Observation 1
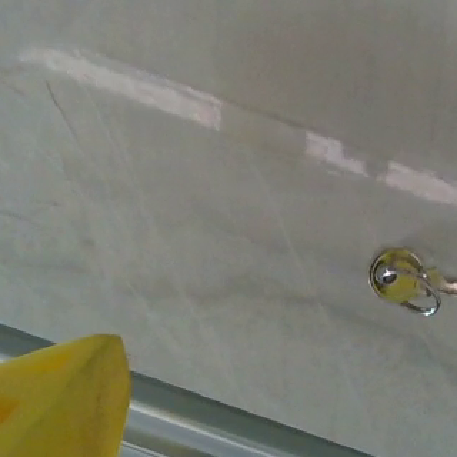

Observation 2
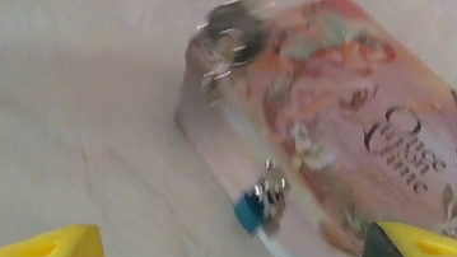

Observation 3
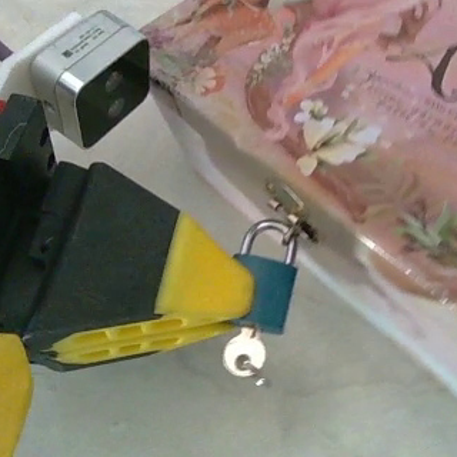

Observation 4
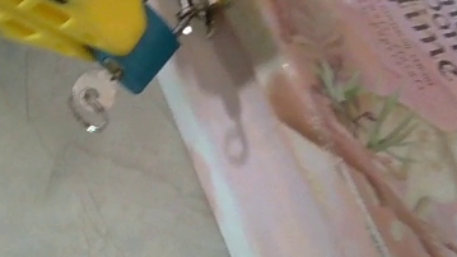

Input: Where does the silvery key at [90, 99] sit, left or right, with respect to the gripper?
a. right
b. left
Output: b. left
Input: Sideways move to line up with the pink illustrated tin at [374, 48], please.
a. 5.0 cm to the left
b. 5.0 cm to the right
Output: b. 5.0 cm to the right
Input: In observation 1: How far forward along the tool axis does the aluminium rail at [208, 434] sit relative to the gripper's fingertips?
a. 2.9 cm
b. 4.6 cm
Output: b. 4.6 cm
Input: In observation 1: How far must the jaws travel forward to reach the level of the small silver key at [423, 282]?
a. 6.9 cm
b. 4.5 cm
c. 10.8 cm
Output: b. 4.5 cm
